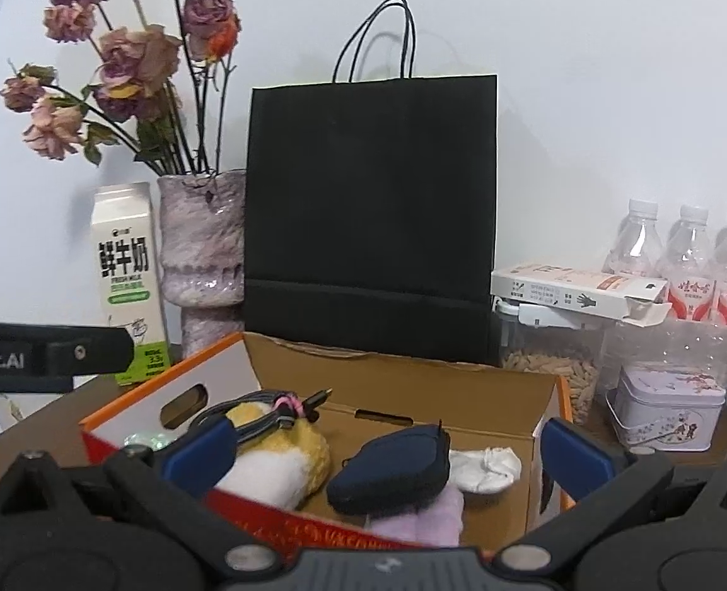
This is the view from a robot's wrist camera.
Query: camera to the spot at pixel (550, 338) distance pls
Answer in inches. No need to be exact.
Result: 16 in
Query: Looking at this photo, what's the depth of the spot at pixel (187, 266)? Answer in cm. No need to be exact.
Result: 48 cm
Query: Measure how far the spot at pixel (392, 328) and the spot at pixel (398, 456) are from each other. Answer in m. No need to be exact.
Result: 0.18 m
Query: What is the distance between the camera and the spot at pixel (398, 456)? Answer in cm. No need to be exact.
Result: 27 cm
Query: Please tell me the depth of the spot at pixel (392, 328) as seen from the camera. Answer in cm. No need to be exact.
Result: 44 cm
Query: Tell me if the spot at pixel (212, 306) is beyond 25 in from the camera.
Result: no
